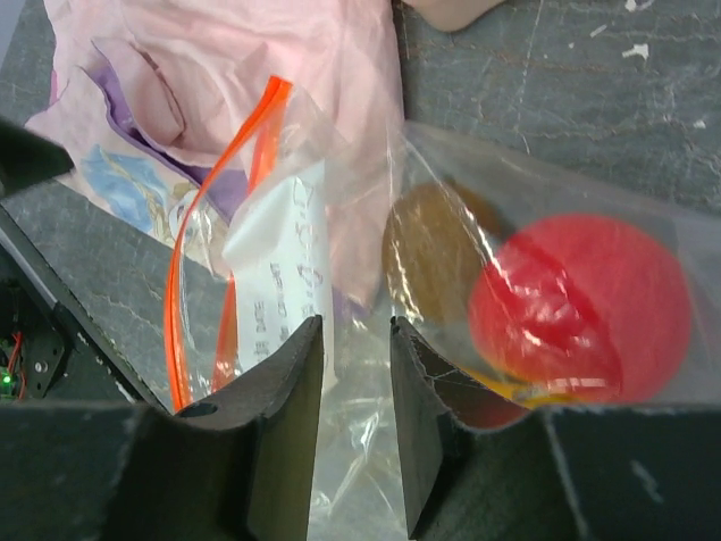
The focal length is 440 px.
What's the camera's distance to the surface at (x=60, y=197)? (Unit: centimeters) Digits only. 43
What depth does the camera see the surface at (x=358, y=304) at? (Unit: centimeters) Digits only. 27
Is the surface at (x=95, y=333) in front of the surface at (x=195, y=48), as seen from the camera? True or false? false
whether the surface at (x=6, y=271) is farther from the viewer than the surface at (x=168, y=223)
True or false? true
